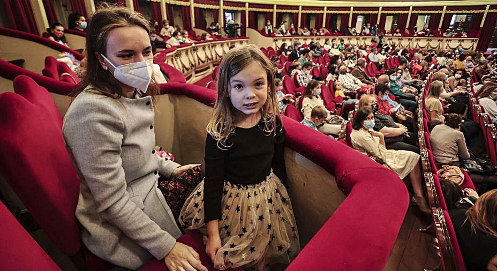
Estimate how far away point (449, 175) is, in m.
2.133
